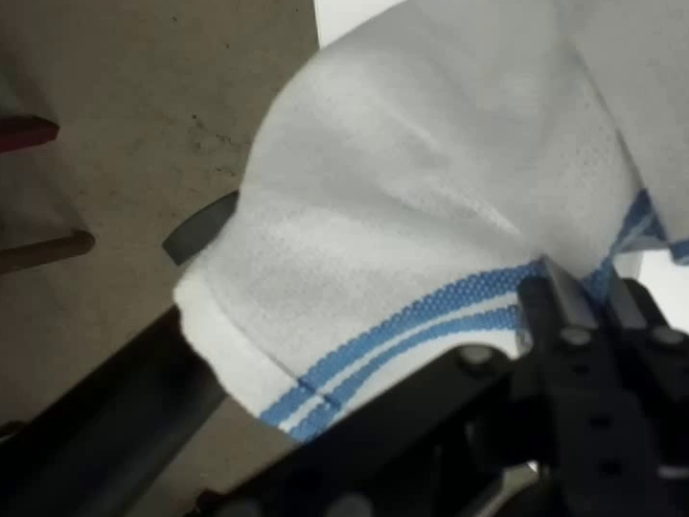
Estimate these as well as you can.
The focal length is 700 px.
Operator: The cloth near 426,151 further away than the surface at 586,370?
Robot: yes
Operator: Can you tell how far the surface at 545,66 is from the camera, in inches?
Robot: 6.3 inches
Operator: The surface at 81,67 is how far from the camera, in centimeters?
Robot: 146.8 centimeters
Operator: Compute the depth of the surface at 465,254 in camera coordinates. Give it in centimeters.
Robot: 16.0 centimeters
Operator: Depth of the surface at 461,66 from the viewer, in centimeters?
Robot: 16.6 centimeters
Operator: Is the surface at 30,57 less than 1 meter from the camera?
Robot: no
